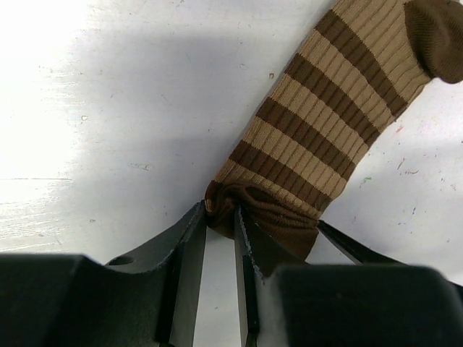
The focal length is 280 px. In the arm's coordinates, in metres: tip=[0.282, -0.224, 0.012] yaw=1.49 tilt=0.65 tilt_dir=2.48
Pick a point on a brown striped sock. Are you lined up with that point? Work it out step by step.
Brown striped sock: at (372, 54)
Where the gripper would land if lowered straight down: (218, 208)
Error right in the picture ~ 0.085 m
Error up in the picture ~ 0.078 m
Picture right, in the arm's axes = (cos(yaw), sin(yaw)) = (cos(1.49), sin(1.49)) = (0.081, 0.997)
Picture up, in the arm's axes = (-sin(yaw), cos(yaw)) = (-0.997, 0.081)
Move = error right * picture right + error up * picture up = 0.085 * (0.081, 0.997) + 0.078 * (-0.997, 0.081) = (-0.071, 0.091) m
Target = tip + move = (0.282, -0.224) + (-0.071, 0.091) = (0.211, -0.133) m
Length of the move = sqrt((-0.071)**2 + 0.091**2) = 0.115 m
Lined up (within 0.02 m)? 0.115 >= 0.02, so no
